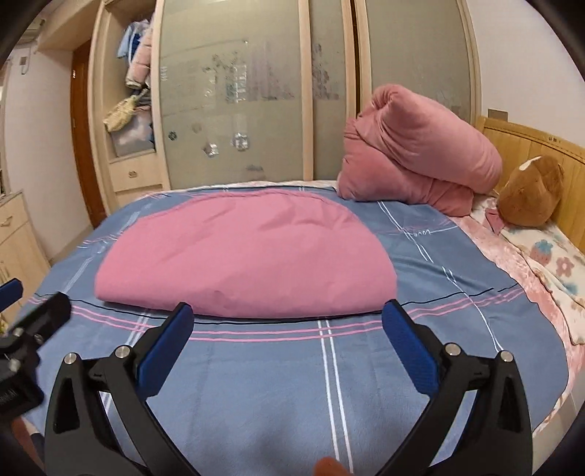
Comparing the bulky rolled pink quilt at (413,147) and the point at (274,52), the more distant object is the point at (274,52).
The point at (367,349) is at a depth of 11.3 in.
The scene depth at the point at (377,413) is 7.8 in.
Of the point at (222,337) and the point at (286,253), the more remote from the camera is the point at (286,253).
A straight line from the point at (294,264) to the bulky rolled pink quilt at (413,147) would be 21.7 in long.
The range from the camera to the point at (190,351) is 11.1 in.
